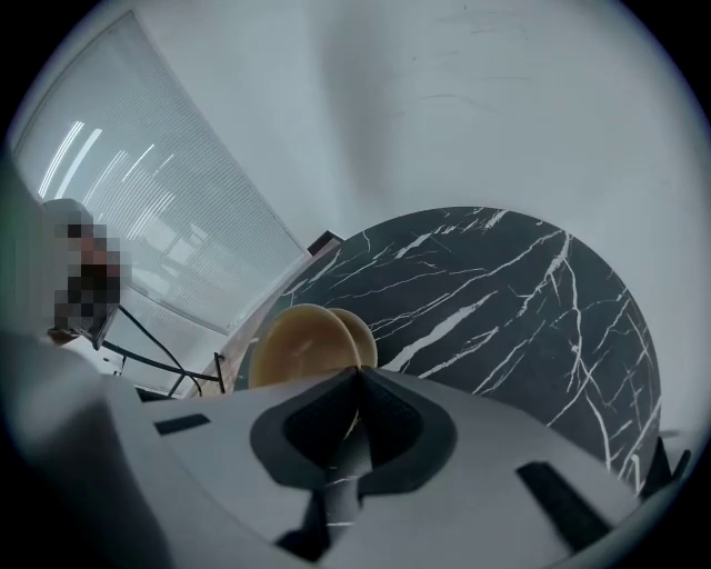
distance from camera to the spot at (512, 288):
19.3 centimeters
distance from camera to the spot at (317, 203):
125.4 centimeters
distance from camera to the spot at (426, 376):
18.3 centimeters
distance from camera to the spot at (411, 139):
34.0 centimeters
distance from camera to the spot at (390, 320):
23.5 centimeters
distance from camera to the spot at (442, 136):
28.0 centimeters
